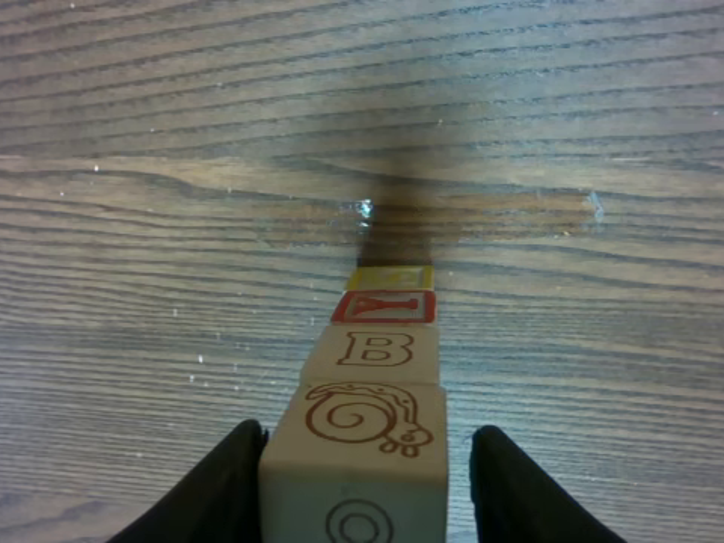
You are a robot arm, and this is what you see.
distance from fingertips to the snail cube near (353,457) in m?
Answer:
0.021
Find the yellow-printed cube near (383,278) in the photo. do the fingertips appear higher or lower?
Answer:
lower
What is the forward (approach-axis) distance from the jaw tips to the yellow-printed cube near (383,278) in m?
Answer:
0.086
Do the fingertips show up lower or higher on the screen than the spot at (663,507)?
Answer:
higher
